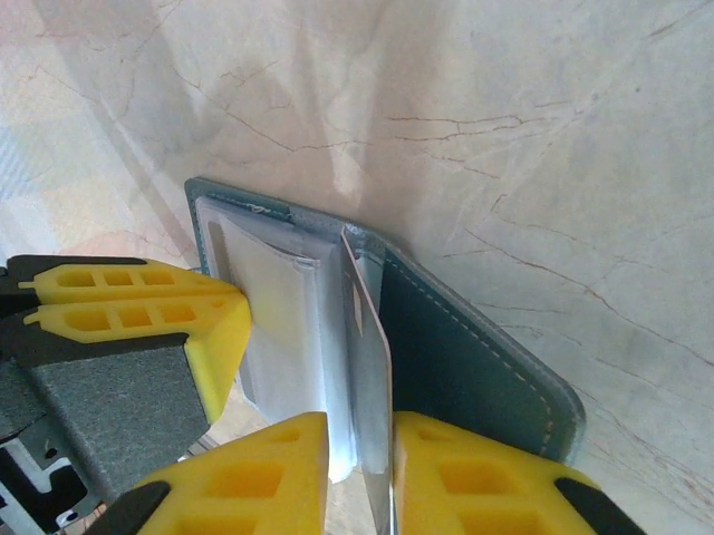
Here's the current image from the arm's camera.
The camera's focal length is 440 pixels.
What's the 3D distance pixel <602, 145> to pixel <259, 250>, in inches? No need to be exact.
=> 4
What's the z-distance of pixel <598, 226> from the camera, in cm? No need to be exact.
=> 8
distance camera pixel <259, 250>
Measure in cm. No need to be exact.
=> 13
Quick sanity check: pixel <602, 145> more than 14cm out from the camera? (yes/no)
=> No.
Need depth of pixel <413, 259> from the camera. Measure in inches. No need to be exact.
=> 4
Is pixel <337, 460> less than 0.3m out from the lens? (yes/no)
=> Yes.
